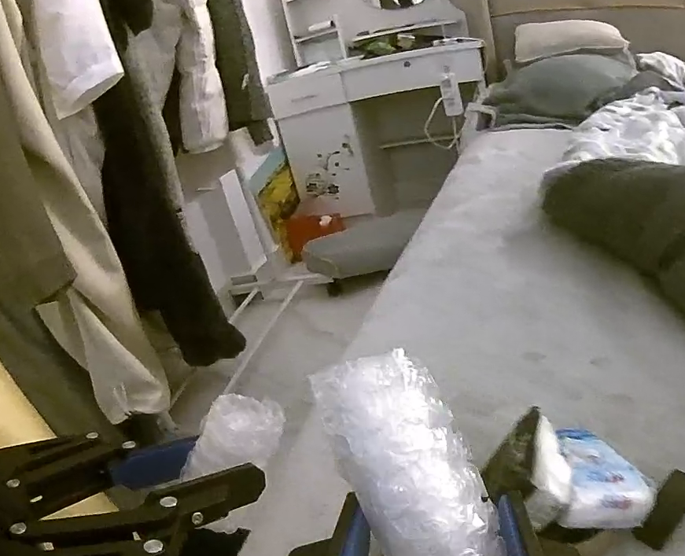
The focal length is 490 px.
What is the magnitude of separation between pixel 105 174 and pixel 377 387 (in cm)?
73.5

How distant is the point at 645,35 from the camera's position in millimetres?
1261

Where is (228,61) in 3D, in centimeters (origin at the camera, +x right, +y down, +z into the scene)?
(-28.6, -52.0, 105.2)

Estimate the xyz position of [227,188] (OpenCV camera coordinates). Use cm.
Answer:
(-34.9, -27.7, 142.1)

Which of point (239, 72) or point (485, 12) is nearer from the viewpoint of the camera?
point (239, 72)

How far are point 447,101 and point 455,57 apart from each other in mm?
163

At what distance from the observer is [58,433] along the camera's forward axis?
0.749 metres

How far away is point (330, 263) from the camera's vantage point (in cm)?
145.3

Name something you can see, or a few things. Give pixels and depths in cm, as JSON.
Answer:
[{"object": "blue-and-white packet", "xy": [598, 490], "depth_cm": 18.0}]

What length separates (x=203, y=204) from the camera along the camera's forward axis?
1442 millimetres

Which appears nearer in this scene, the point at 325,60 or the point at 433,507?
the point at 433,507

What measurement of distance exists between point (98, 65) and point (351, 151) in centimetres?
124.3

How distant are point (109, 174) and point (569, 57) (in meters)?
1.132

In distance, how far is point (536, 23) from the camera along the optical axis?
1339mm

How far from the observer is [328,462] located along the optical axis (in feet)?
1.018

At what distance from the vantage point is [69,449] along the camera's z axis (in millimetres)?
195

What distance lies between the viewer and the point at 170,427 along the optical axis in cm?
101.6

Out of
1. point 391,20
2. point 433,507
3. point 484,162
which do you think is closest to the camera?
point 433,507
